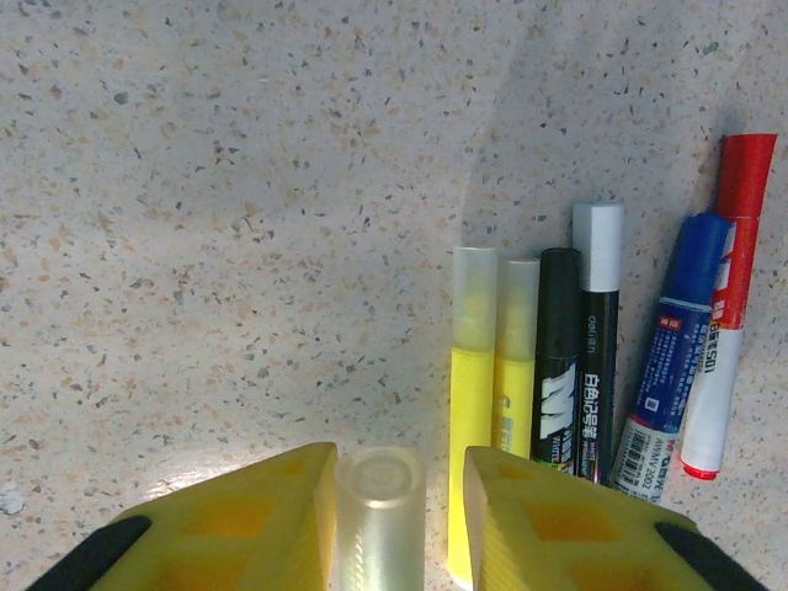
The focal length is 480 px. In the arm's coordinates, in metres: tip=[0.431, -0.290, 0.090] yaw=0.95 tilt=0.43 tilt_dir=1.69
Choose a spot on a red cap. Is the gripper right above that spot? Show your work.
Red cap: pixel (747, 153)
Where the gripper would land: (331, 357)
Offset right in the picture ≈ 0.155 m
Offset up in the picture ≈ 0.070 m
Picture right, in the arm's axes = (cos(yaw), sin(yaw)) = (cos(0.95), sin(0.95)) = (0.582, 0.813)
Picture up, in the arm's axes = (-sin(yaw), cos(yaw)) = (-0.813, 0.582)
Move = offset right × picture right + offset up × picture up = 0.155 × (0.582, 0.813) + 0.070 × (-0.813, 0.582) = (0.033, 0.167) m
Target = tip + move = (0.431, -0.290) + (0.033, 0.167) = (0.464, -0.123) m
Length of the move = √(0.033² + 0.167²) = 0.170 m
Lined up (within 0.02 m)? 0.170 ≥ 0.02, so no
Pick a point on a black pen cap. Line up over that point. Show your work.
Black pen cap: pixel (559, 264)
Where the gripper would land: (331, 357)
Offset right in the picture ≈ 0.078 m
Offset up in the picture ≈ 0.031 m
Picture right, in the arm's axes = (cos(yaw), sin(yaw)) = (cos(0.95), sin(0.95)) = (0.582, 0.813)
Picture up, in the arm's axes = (-sin(yaw), cos(yaw)) = (-0.813, 0.582)
Move = offset right × picture right + offset up × picture up = 0.078 × (0.582, 0.813) + 0.031 × (-0.813, 0.582) = (0.020, 0.081) m
Target = tip + move = (0.431, -0.290) + (0.020, 0.081) = (0.451, -0.209) m
Length of the move = √(0.020² + 0.081²) = 0.083 m
Lined up to begin with (within 0.02 m)? 0.083 ≥ 0.02, so no
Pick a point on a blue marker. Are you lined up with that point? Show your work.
Blue marker: pixel (653, 425)
Where the gripper would land: (331, 357)
Offset right in the picture ≈ 0.123 m
Offset up in the picture ≈ -0.034 m
Picture right, in the arm's axes = (cos(yaw), sin(yaw)) = (cos(0.95), sin(0.95)) = (0.582, 0.813)
Picture up, in the arm's axes = (-sin(yaw), cos(yaw)) = (-0.813, 0.582)
Move = offset right × picture right + offset up × picture up = 0.123 × (0.582, 0.813) + (-0.034) × (-0.813, 0.582) = (0.099, 0.080) m
Target = tip + move = (0.431, -0.290) + (0.099, 0.080) = (0.530, -0.210) m
Length of the move = √(0.099² + 0.080²) = 0.127 m
Lined up (within 0.02 m)? 0.127 ≥ 0.02, so no
